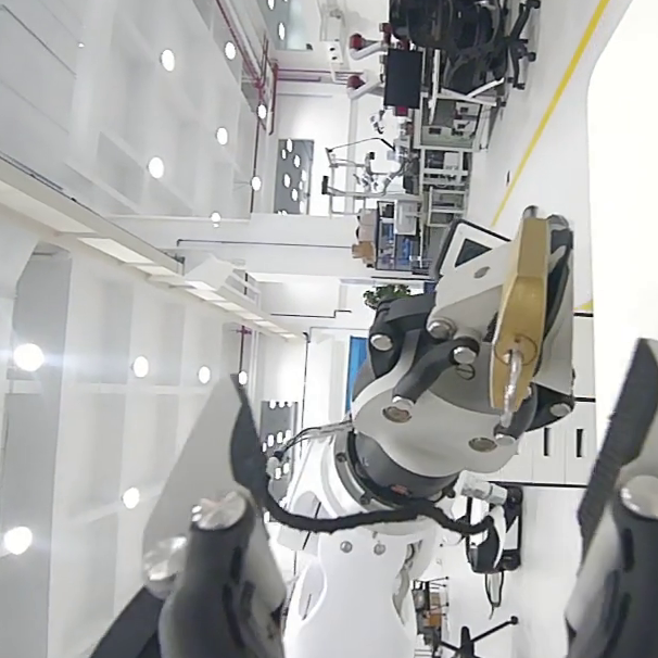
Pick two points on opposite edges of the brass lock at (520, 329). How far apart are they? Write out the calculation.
Physical size ≈ 5.5 cm
Edges: (507, 412), (538, 217)
Size in pixels = √((538 − 507)² + (412 − 217)²) = 197 px
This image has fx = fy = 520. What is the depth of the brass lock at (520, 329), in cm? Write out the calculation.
Distance from the camera = focal length × physical size ÷ size in pixels = 520 × 5.5 ÷ 197 = 14.5 cm
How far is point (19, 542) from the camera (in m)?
3.260
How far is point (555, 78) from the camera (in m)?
3.125
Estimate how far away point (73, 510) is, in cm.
379.2
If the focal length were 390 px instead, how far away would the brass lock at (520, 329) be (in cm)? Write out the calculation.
Distance from the camera = focal length × physical size ÷ size in pixels = 390 × 5.5 ÷ 197 = 10.9 cm
